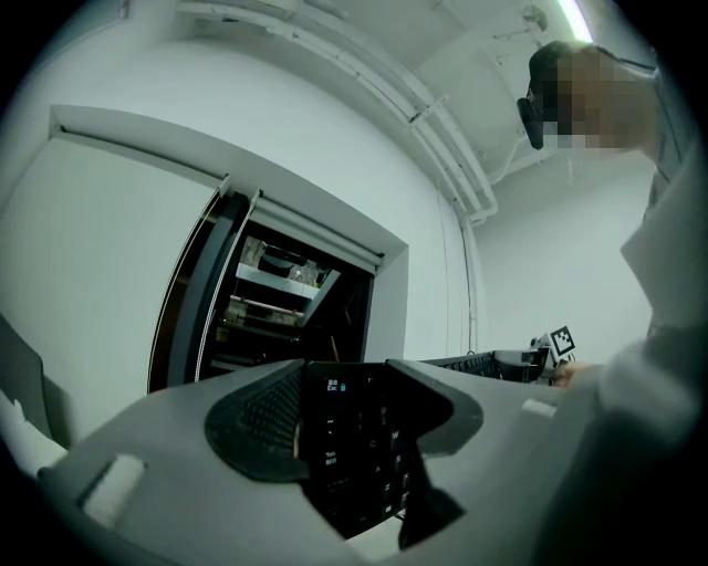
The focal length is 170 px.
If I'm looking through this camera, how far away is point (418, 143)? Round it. About 127cm
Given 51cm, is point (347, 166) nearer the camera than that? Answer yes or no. No
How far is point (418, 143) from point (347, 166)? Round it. About 114cm
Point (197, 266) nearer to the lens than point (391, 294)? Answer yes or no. Yes
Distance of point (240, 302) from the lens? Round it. About 139cm
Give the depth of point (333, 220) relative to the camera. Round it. About 74cm
